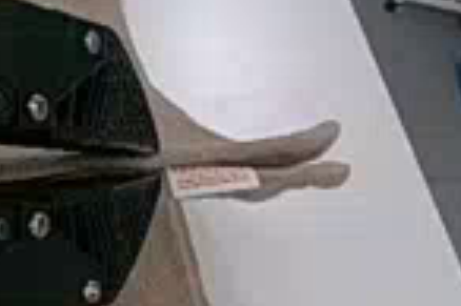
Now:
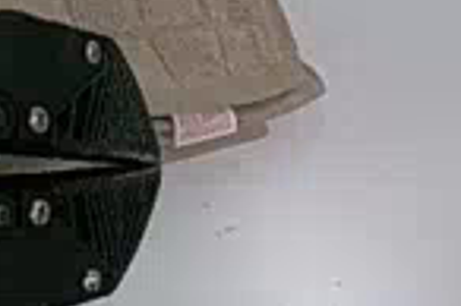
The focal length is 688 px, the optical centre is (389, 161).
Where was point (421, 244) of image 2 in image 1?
out of view
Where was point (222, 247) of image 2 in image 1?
out of view
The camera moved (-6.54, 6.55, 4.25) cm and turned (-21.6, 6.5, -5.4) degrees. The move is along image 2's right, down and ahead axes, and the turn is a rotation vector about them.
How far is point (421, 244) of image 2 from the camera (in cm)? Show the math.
In image 1: out of view, so can't triangulate
Depth: about 37.3 cm
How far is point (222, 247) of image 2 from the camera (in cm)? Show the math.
In image 1: out of view, so can't triangulate
Depth: about 28.6 cm
